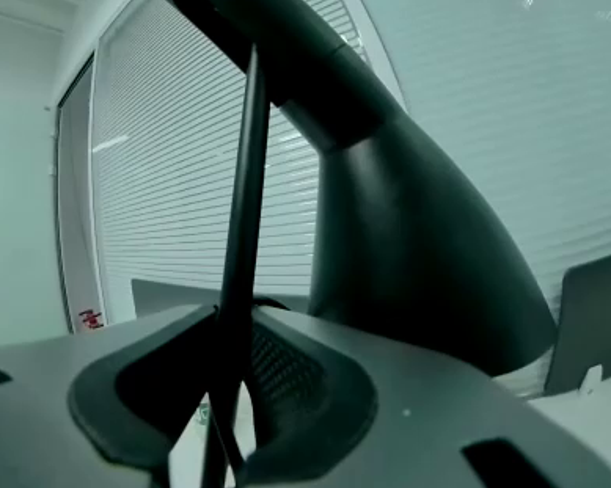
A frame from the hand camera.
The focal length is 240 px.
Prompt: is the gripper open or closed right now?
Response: it looks closed or nearly closed, with its jaws close together.

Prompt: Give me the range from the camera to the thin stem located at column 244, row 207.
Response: approximately 10.0cm

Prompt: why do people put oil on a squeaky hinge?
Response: oil cuts down the friction between the moving parts, so the hinge turns smoothly and quietly.

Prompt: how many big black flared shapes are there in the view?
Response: just one

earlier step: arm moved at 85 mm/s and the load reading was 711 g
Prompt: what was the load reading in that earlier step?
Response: 711 g

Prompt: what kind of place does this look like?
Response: it looks like an indoor room, maybe an office, with pale walls and slatted blinds.

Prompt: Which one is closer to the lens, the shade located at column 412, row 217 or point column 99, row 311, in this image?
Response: the shade located at column 412, row 217

